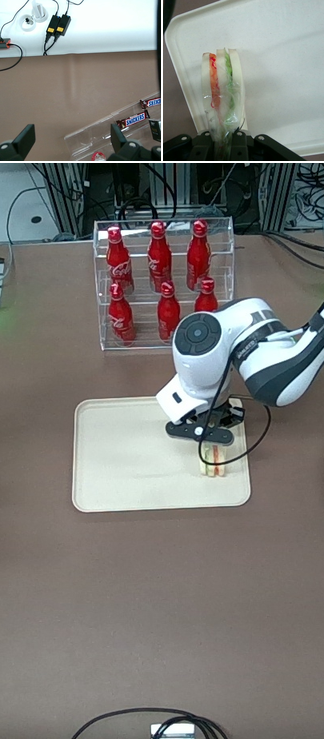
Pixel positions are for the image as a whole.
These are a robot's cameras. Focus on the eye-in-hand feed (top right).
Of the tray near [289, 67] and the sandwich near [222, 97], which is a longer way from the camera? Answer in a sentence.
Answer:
Of the tray near [289, 67] and the sandwich near [222, 97], the more remote from the camera is the tray.
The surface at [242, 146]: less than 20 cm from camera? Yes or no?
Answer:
yes
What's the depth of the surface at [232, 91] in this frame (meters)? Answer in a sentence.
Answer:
The depth of the surface at [232, 91] is 0.127 m.
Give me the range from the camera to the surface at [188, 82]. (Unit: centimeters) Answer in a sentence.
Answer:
From the viewpoint of this photo, the surface at [188, 82] is 21.5 cm away.
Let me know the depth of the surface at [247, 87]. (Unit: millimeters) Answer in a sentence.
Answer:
Along the camera's viewing axis, the surface at [247, 87] is 212 mm out.
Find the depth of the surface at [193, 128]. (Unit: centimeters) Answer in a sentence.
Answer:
From the lens, the surface at [193, 128] is about 23.4 cm away.
